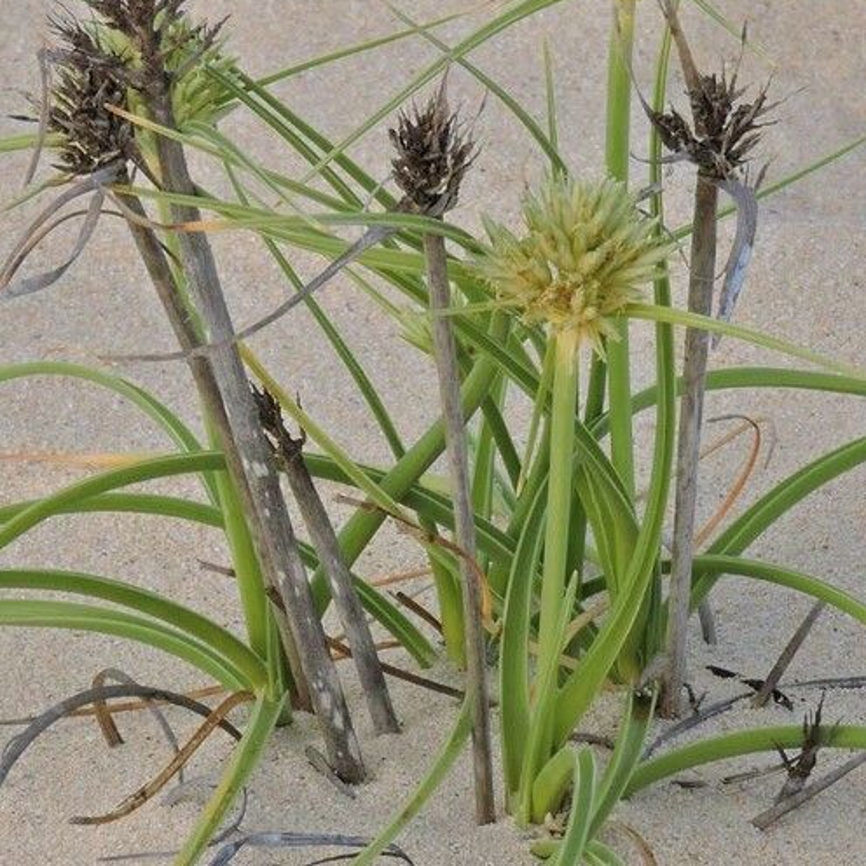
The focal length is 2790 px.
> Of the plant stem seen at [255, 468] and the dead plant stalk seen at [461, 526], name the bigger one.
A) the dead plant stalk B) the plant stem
B)
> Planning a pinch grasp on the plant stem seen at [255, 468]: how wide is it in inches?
0.3 in.
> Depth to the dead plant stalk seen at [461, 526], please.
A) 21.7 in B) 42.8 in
A)
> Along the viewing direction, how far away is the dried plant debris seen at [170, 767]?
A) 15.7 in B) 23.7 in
B)
